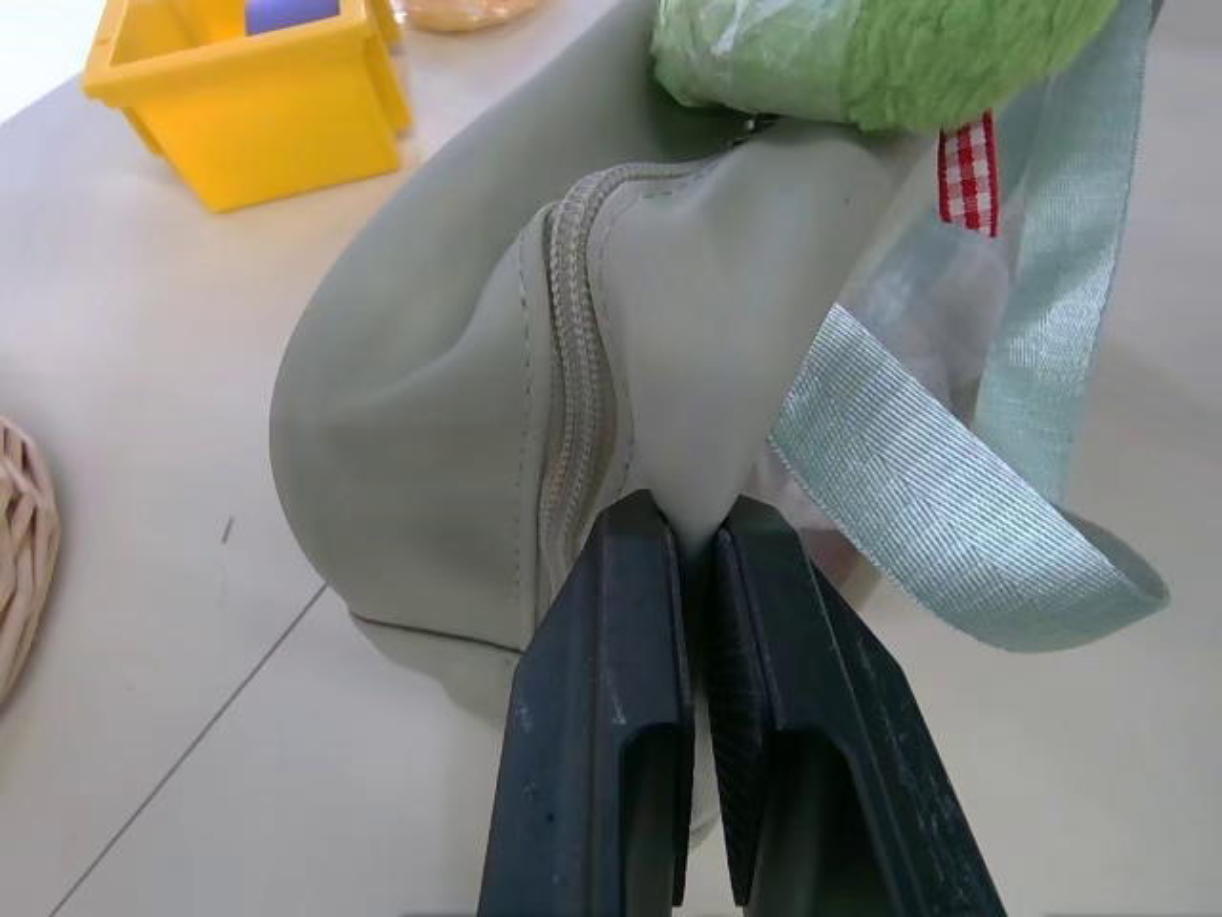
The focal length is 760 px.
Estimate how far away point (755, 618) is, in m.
0.068
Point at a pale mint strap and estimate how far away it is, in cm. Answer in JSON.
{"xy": [1020, 574], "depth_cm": 9.8}
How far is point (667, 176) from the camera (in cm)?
10.0
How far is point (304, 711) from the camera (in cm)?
23.3
